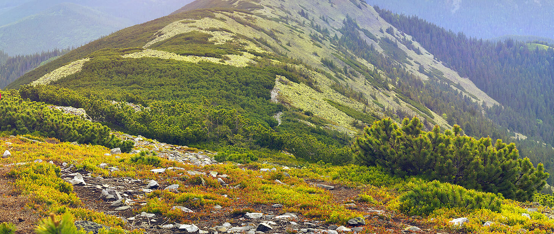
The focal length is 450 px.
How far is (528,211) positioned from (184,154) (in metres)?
14.6

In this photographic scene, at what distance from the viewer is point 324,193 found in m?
14.0

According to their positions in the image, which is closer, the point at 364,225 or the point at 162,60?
the point at 364,225

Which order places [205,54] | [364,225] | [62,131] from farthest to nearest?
[205,54] → [62,131] → [364,225]

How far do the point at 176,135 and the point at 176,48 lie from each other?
160 feet

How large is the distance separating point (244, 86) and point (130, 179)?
4137 centimetres

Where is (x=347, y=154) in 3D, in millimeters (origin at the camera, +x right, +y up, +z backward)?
(3891, -2078, -24893)

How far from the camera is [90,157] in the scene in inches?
613

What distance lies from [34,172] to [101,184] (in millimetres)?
1624

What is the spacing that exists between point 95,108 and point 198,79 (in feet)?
78.1

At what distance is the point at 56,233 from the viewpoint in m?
3.42

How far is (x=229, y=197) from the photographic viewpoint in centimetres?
1235

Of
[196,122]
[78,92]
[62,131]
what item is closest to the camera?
[62,131]

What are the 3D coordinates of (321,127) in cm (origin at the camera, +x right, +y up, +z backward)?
(477, -107, -4807)

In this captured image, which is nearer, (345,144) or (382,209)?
(382,209)

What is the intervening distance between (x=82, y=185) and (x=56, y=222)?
30.3 ft

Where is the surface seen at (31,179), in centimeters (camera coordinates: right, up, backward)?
(-572, -147, -1074)

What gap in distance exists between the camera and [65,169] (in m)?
13.2

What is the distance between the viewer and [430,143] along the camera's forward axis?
16906mm

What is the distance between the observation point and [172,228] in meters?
9.39

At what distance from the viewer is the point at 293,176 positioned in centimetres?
1700

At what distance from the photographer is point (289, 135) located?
31366 mm

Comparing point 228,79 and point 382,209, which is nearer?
point 382,209
